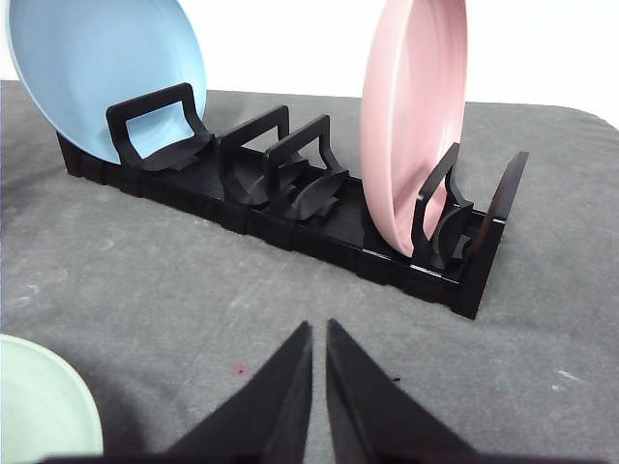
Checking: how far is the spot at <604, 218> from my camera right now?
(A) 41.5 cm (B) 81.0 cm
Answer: (A) 41.5 cm
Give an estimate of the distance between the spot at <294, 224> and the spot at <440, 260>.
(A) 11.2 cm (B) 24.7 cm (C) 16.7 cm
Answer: (A) 11.2 cm
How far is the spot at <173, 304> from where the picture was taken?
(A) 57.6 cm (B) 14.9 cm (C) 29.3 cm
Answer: (C) 29.3 cm
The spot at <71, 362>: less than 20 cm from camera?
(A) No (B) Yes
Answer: (A) No
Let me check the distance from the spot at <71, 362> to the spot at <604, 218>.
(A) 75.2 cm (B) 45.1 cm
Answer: (B) 45.1 cm
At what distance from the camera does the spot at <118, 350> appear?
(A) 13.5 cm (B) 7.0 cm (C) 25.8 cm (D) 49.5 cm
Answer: (C) 25.8 cm
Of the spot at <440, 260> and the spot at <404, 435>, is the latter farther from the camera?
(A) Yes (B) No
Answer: (B) No
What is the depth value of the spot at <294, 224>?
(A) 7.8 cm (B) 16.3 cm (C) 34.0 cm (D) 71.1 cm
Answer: (C) 34.0 cm
